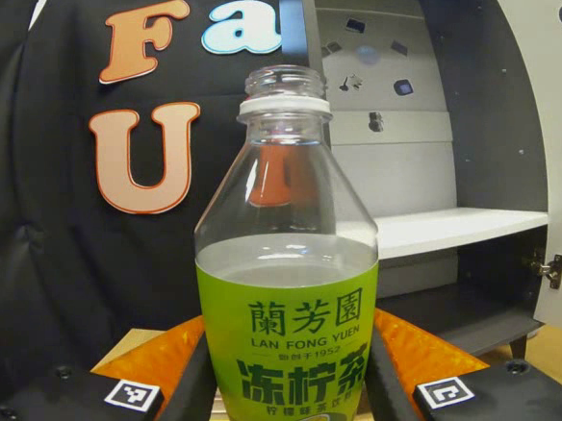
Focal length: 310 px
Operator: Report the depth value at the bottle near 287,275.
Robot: about 3.5 inches
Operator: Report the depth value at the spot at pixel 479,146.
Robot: about 19.3 inches
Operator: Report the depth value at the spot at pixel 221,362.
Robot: about 4.0 inches
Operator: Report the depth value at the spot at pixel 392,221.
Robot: about 19.8 inches
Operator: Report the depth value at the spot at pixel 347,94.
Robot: about 22.2 inches
